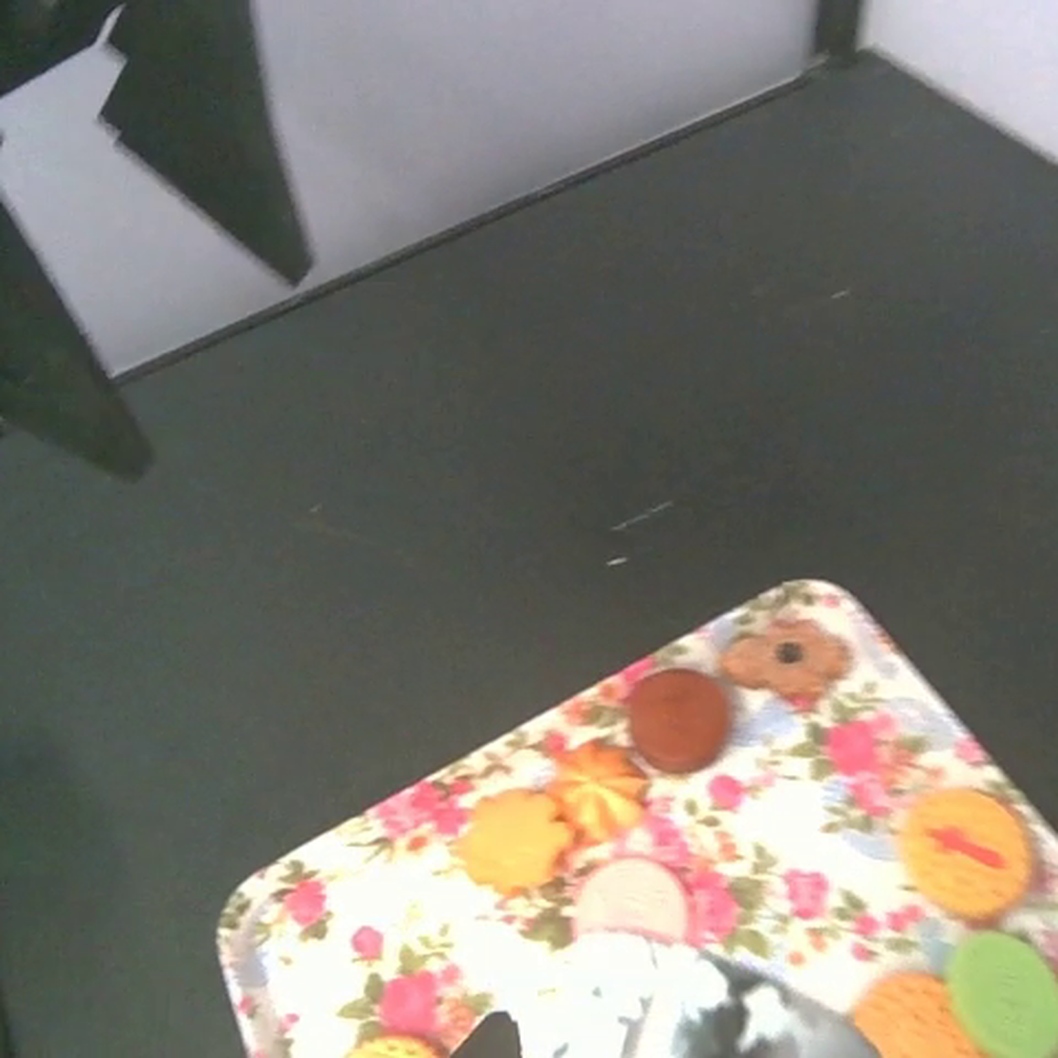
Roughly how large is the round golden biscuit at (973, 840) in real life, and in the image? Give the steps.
Actual size: about 4.7 cm
Opposite edges: (932, 899), (1002, 802)
Size in pixels = sqrt((1002 - 932)^2 + (899 - 802)^2) = 120 px
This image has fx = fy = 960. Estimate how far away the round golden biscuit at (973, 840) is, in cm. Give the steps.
Depth = focal length * actual size / size in pixels = 960 * 4.7 / 120 = 37.6 cm
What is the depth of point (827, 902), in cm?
36.6
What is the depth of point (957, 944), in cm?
35.4
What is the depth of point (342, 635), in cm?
45.5
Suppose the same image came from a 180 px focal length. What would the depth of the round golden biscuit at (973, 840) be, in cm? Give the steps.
Depth = focal length * actual size / size in pixels = 180 * 4.7 / 120 = 7.0 cm
